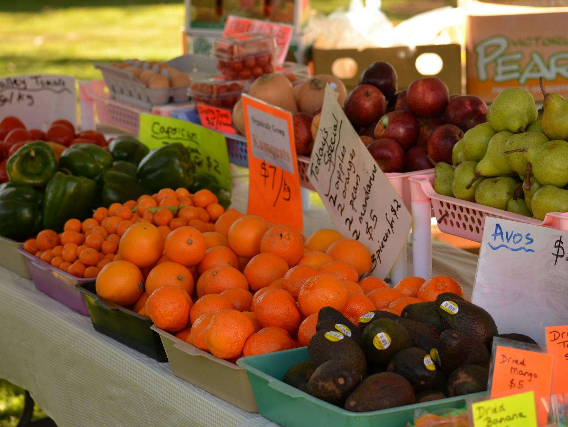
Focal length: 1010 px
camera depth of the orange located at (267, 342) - 1.2 metres
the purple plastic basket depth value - 1.5 metres
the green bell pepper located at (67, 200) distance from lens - 1.7 metres
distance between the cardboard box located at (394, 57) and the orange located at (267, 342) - 1.4 metres
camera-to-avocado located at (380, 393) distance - 1.0 metres
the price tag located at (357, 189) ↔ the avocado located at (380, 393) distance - 0.5 metres
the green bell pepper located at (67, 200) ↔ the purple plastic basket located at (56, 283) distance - 0.2 metres
